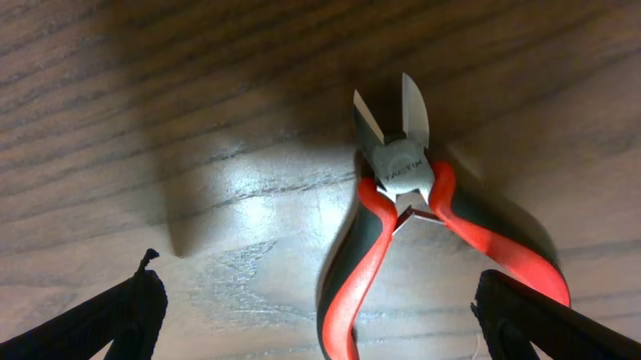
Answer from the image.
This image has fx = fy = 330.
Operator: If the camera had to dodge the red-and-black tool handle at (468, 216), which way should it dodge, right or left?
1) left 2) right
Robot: 1)
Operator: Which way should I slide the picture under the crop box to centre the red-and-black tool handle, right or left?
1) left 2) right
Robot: 1)
